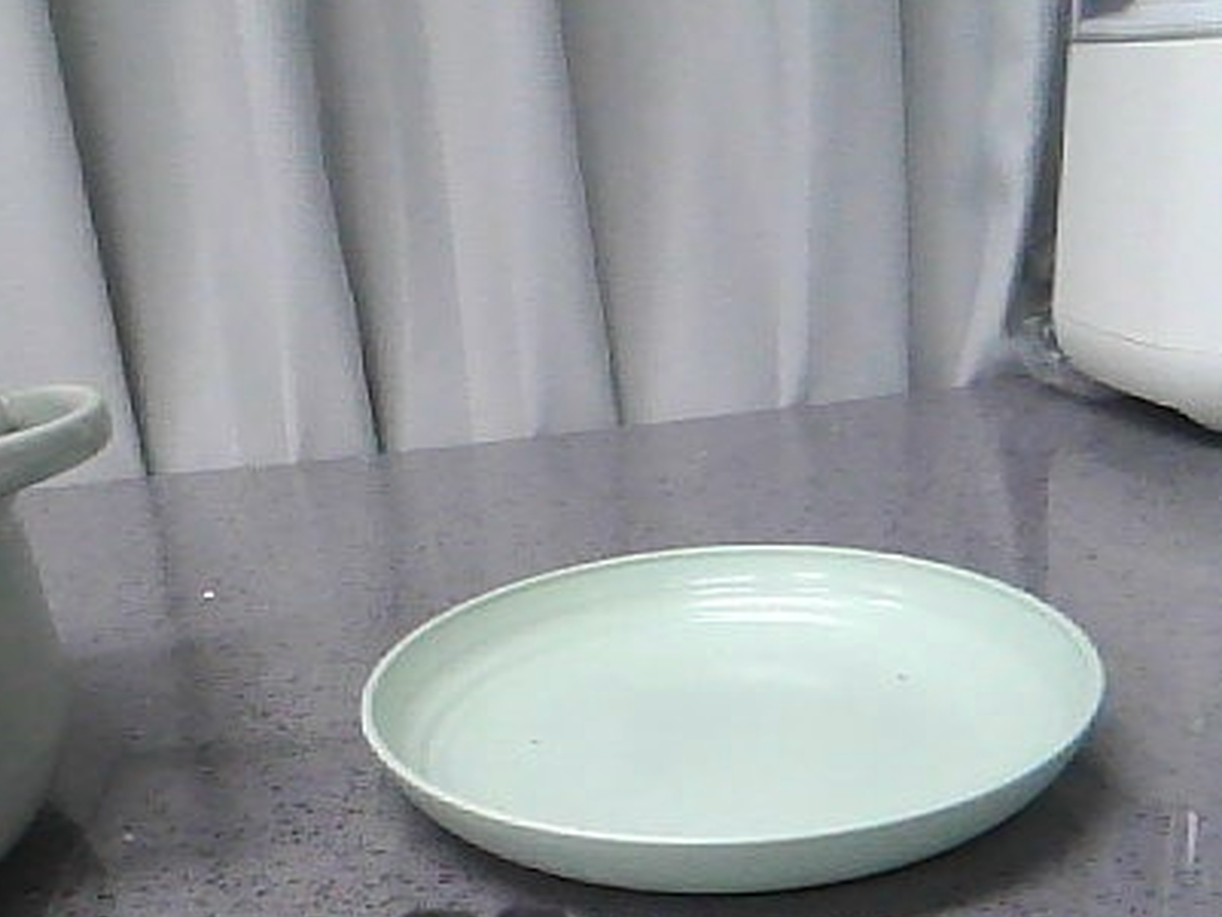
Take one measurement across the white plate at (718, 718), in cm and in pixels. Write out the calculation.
Actual size ≈ 18.9 cm
Edge pixels: (364, 718), (1092, 718)
Apparent size = 1092 − 364 = 728 px
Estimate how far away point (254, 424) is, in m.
0.812
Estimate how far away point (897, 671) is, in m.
0.445
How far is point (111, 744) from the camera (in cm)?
48.9
